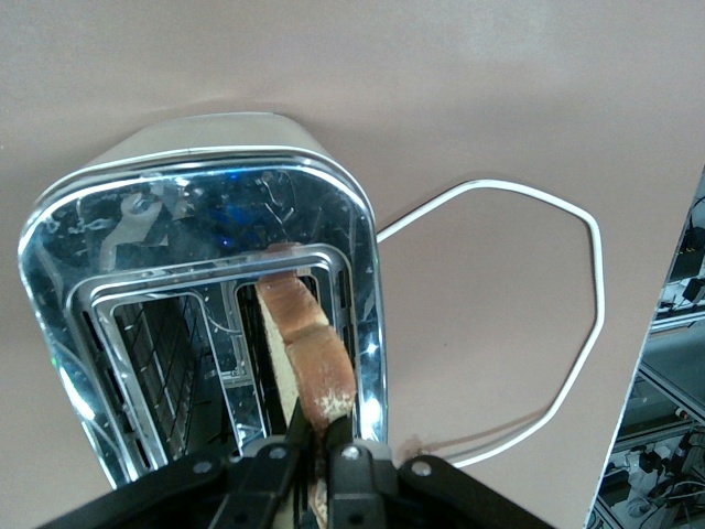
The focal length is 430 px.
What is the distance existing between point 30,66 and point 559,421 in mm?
674

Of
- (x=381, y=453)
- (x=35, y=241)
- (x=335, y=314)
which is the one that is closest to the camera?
(x=381, y=453)

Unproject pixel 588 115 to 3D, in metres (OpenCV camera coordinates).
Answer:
(0.219, -0.142, 0.396)

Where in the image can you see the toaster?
[199,222]

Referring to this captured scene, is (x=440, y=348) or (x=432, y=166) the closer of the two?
(x=432, y=166)

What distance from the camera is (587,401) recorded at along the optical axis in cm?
57.5

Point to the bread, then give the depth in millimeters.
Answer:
(304, 353), 156 millimeters

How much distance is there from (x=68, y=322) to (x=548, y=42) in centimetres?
40.0

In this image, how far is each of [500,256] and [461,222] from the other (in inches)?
2.54

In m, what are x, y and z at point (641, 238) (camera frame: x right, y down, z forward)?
(0.322, -0.031, 0.475)

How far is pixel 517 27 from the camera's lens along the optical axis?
349 millimetres

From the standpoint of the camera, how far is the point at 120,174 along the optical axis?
0.162m

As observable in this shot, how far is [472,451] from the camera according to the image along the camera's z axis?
558mm

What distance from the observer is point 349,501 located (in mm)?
92

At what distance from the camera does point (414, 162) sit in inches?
14.78

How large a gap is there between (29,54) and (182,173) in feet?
0.710

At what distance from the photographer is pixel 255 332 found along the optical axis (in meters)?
0.201

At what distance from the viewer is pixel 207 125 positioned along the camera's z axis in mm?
252
